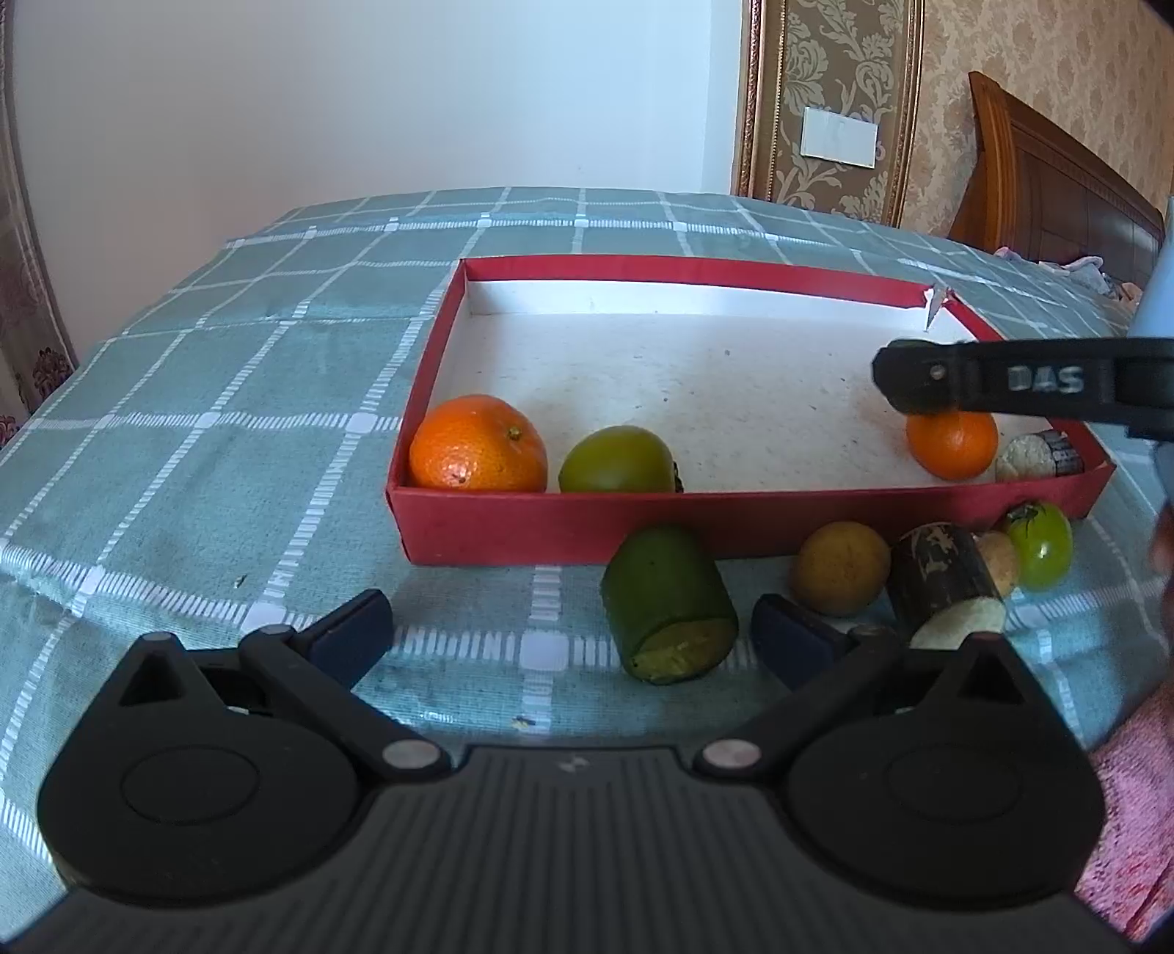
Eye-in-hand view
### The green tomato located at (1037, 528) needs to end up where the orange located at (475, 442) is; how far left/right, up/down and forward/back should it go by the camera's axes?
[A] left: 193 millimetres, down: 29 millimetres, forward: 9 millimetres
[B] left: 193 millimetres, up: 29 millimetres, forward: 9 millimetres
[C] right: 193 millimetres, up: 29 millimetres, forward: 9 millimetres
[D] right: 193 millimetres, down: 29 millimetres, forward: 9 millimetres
[B] left: 193 millimetres, up: 29 millimetres, forward: 9 millimetres

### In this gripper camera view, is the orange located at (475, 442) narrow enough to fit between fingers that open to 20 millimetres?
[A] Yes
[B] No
[B] No

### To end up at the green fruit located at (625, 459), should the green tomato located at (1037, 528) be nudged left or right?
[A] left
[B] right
[A] left

